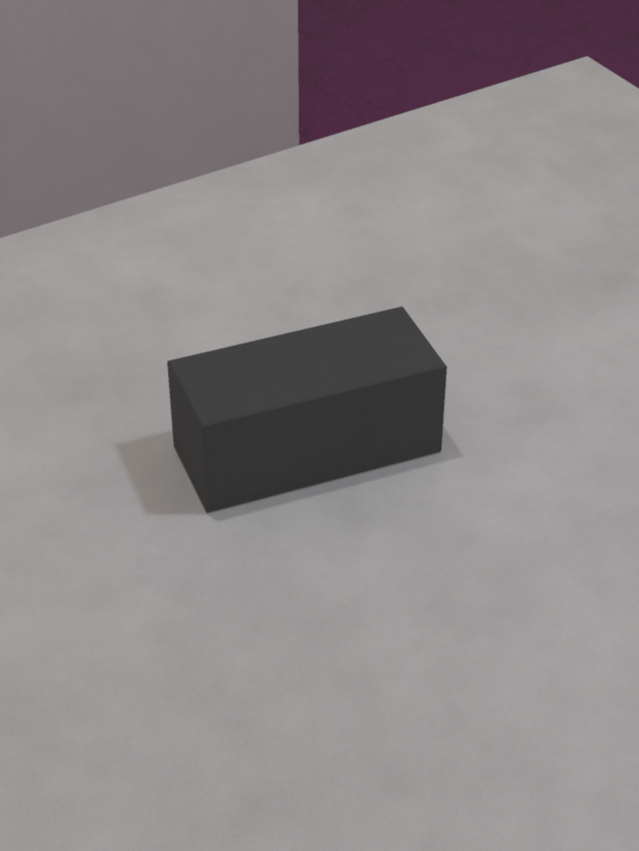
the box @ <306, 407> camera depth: 24.8 inches
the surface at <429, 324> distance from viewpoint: 29.4 inches
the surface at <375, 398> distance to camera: 25.3 inches
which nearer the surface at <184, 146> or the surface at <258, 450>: the surface at <258, 450>
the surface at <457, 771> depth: 21.6 inches
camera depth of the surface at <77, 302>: 29.9 inches
